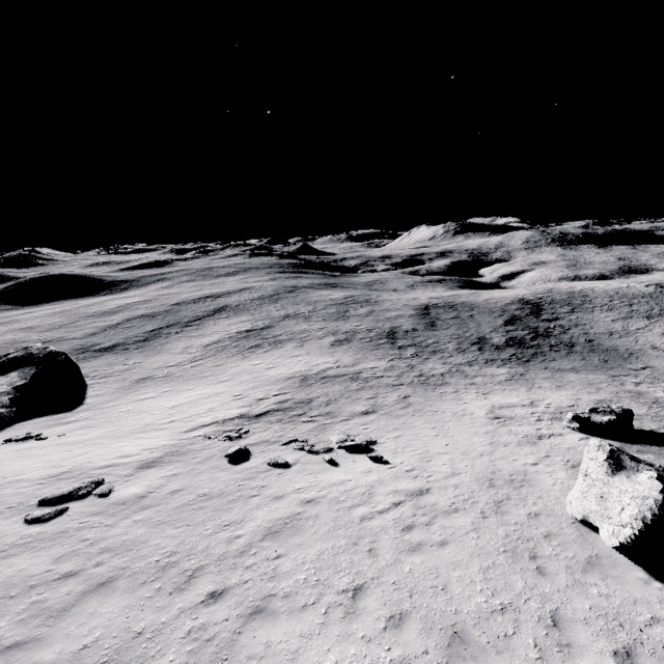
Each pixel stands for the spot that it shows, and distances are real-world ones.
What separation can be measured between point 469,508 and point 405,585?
3.95 m

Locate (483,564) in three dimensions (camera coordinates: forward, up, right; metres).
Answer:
(8.32, -5.84, 3.81)

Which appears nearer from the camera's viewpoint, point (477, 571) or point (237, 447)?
point (477, 571)

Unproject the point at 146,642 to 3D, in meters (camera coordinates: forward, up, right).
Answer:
(6.68, -6.26, -3.73)

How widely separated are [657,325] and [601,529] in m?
54.1

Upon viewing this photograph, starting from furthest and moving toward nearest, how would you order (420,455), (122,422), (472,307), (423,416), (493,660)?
1. (472,307)
2. (122,422)
3. (423,416)
4. (420,455)
5. (493,660)

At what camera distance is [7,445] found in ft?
67.6

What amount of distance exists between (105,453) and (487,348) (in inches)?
1550

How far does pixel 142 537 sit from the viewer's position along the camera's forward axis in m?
9.92

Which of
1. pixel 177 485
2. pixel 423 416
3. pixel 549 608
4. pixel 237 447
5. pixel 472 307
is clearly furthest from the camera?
pixel 472 307

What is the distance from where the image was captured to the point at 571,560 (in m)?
8.39

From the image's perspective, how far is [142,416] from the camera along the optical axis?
24.3 metres

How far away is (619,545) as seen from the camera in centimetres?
817

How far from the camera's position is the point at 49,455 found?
17.2 metres

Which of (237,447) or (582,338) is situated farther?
(582,338)

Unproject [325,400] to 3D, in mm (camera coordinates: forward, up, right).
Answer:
(24484, -5088, -497)

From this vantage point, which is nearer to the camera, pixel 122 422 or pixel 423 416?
pixel 423 416

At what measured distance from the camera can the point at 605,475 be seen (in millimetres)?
9031

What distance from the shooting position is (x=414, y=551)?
8867 mm

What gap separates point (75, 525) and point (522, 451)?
1775cm

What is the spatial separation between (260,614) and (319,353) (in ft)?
109

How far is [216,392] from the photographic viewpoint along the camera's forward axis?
28.5 metres

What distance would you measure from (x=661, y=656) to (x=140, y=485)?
15.5 meters
